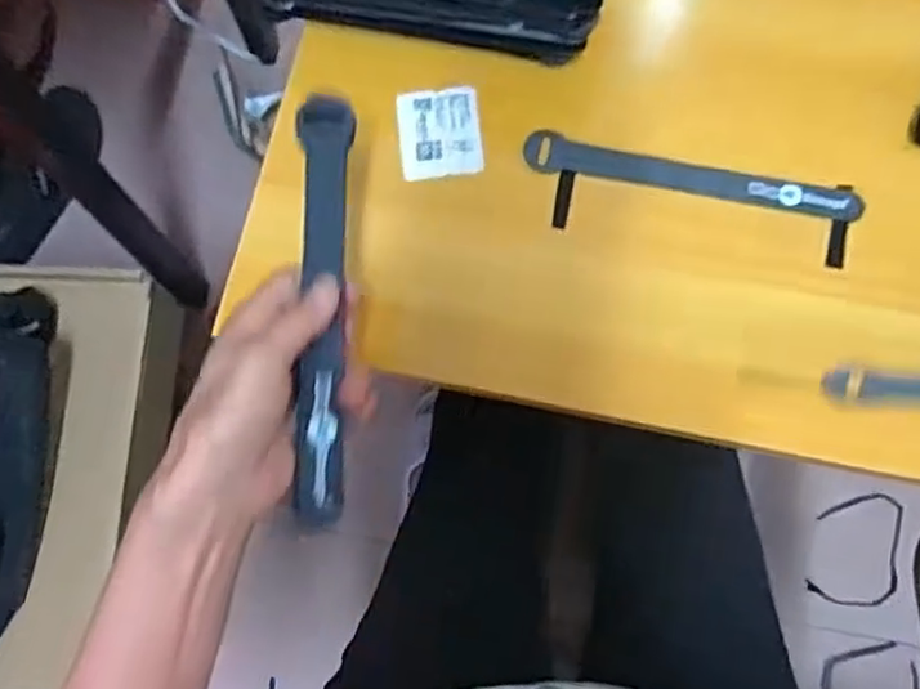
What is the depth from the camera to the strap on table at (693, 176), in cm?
48.2
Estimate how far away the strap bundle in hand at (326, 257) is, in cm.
37.1
